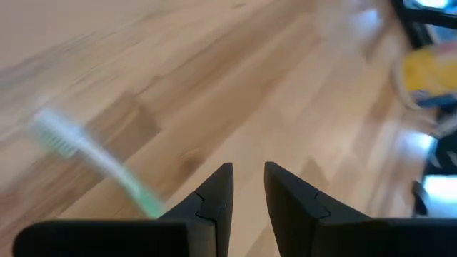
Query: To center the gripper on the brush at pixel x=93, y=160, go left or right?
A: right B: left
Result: B
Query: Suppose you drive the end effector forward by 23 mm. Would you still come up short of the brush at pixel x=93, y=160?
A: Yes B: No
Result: A
